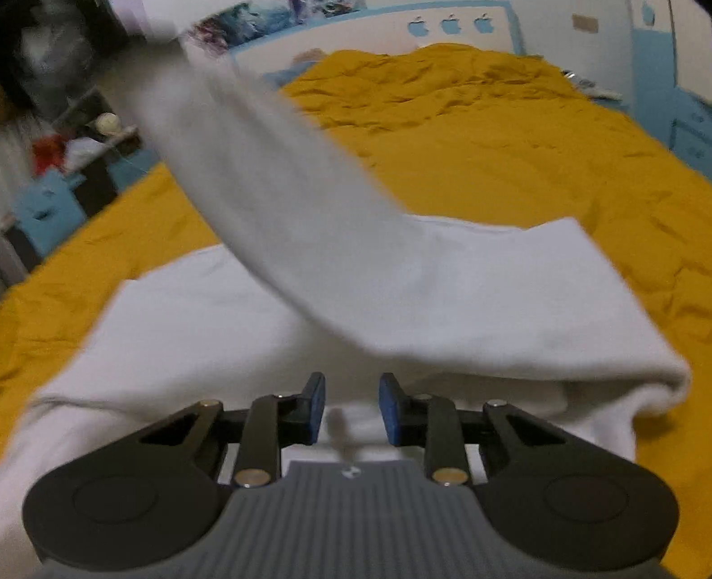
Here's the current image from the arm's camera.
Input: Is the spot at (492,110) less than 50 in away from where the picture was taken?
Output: Yep
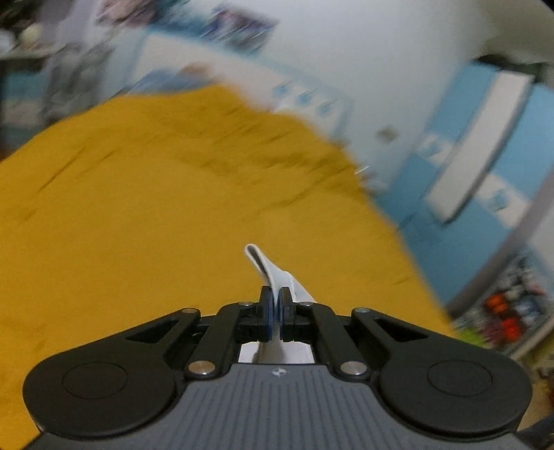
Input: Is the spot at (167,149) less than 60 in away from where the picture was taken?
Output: Yep
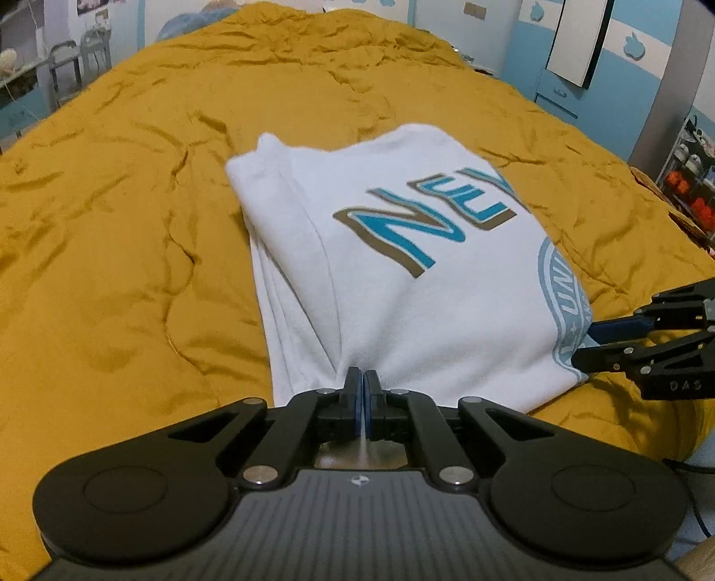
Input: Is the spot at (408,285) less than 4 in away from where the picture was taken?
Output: Nope
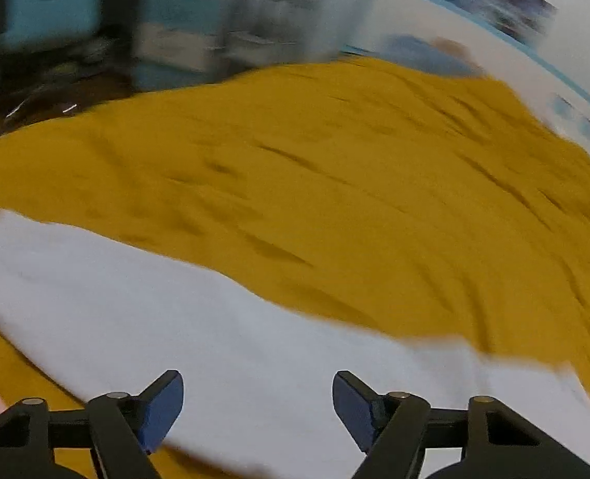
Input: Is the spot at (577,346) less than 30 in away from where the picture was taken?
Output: Yep
